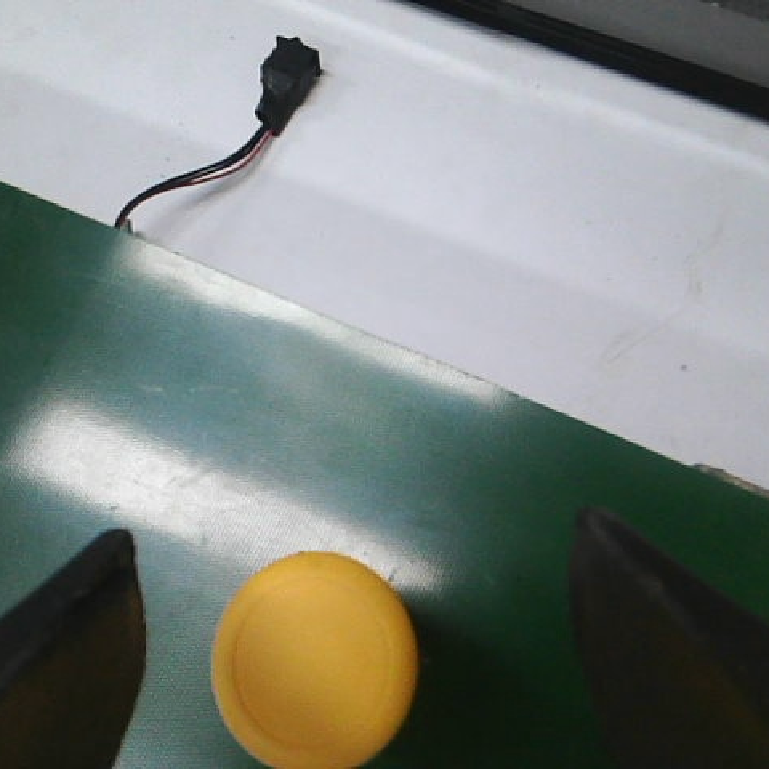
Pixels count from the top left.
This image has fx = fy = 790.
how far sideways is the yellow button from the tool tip Centering the tool tip on the yellow button calls for a sideways translation of 0.9 cm left.
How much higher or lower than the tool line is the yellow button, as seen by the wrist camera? In the gripper's frame, the yellow button sits relative to its pointing line, up or down, at 2.3 cm down.
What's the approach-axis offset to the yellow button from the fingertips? In the gripper's forward direction, the gap from the tips to the yellow button measures 1.1 cm.
